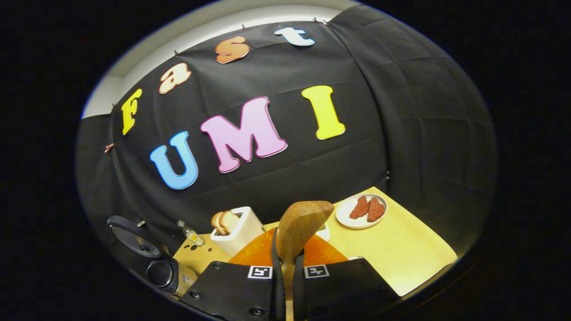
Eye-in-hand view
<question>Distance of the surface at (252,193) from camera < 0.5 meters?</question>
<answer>nope</answer>
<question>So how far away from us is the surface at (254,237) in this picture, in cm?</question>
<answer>46.8 centimeters</answer>
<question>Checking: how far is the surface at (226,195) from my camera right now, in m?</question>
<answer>0.688 meters</answer>
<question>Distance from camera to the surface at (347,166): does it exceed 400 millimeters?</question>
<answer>yep</answer>
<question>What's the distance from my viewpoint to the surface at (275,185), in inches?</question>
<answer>27.7 inches</answer>
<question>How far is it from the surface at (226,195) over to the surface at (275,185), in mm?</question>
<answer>268 millimeters</answer>
